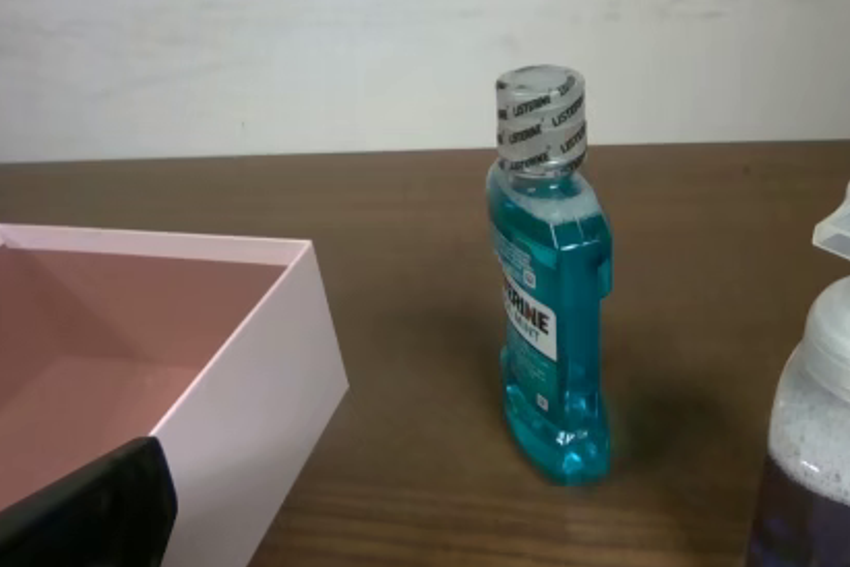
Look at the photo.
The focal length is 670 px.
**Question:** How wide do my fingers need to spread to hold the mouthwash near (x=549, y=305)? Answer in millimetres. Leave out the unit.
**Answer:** 42

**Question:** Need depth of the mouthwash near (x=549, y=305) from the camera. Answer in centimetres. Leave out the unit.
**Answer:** 25.2

